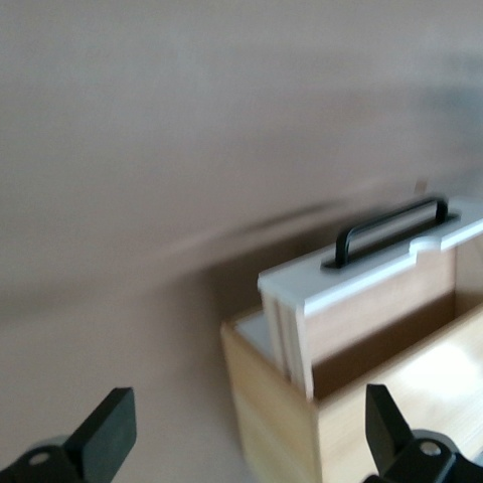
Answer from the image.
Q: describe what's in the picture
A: A light wooden box with a pulled-out drawer-like part, topped by a white panel and black handle, sits on a plain pale surface with two black gripper fingers at the bottom edge.
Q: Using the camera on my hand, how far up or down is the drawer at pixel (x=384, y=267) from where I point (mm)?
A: up: 23 mm
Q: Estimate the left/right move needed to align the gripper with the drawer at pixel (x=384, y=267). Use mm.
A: right: 114 mm
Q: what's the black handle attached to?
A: the white panel on the wooden box
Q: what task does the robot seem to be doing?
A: opening or closing a wooden drawer
